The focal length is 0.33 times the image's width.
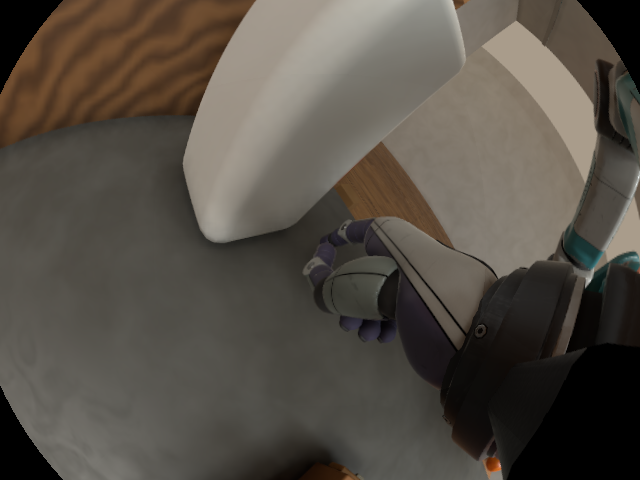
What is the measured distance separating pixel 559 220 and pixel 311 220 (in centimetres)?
516.2

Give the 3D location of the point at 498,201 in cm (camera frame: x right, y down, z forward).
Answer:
(352.7, -76.1, 309.5)

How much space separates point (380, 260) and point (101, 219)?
191 mm

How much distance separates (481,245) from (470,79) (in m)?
3.52

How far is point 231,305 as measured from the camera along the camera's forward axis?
142mm

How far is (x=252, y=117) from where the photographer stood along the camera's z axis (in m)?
0.08

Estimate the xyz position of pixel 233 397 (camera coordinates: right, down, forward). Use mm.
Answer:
(-58, 105, 106)

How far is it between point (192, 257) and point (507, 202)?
4786 mm

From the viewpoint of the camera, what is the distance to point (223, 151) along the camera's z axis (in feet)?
0.31

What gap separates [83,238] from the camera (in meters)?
0.08

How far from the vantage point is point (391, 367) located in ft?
0.67

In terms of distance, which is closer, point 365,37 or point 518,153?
point 365,37

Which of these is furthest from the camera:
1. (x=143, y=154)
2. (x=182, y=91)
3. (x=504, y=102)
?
(x=504, y=102)

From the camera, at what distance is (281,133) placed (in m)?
0.08

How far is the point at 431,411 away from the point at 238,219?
0.34 m

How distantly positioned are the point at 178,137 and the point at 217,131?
0.453ft

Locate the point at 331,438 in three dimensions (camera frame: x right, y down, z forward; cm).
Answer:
(1.0, 16.7, 12.3)

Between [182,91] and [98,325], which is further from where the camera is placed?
[182,91]

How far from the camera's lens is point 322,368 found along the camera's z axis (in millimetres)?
159

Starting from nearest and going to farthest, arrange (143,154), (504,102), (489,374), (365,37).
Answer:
(489,374)
(365,37)
(143,154)
(504,102)

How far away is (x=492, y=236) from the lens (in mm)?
3322

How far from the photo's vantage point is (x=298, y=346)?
157mm
